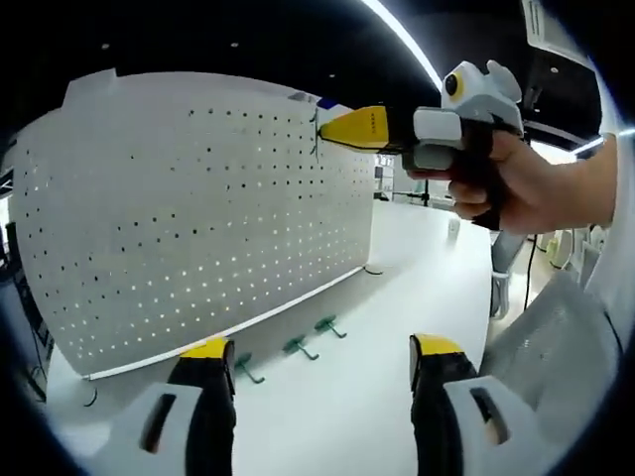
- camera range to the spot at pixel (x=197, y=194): 0.227 m.
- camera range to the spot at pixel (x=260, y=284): 0.333 m.
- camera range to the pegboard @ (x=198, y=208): 0.233 m.
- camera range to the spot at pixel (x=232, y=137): 0.238 m.
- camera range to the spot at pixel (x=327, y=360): 0.267 m.
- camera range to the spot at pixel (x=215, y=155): 0.229 m.
